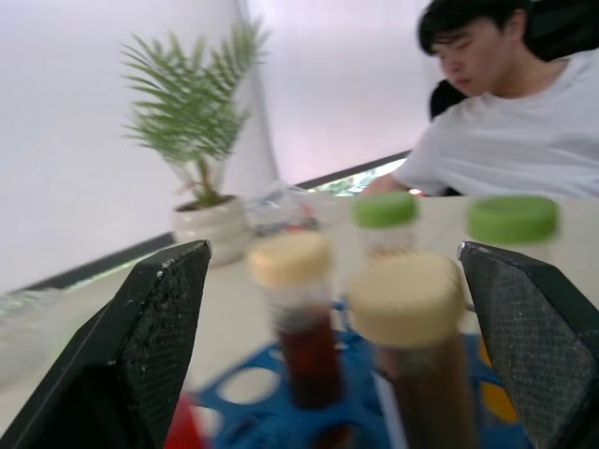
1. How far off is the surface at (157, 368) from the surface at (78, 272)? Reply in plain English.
I'd say 71.0 cm.
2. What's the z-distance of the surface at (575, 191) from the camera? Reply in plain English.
Roughly 78.5 cm from the viewpoint.
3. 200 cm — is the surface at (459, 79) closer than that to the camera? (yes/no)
Yes
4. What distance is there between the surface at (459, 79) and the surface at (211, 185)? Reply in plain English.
Roughly 62.8 cm in a straight line.
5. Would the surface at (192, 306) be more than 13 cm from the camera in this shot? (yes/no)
No
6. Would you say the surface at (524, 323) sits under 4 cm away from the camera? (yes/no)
No
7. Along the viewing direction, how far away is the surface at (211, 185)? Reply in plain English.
The camera is 51.5 cm from the surface at (211, 185).
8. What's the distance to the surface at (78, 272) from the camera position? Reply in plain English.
It's 66.7 cm away.
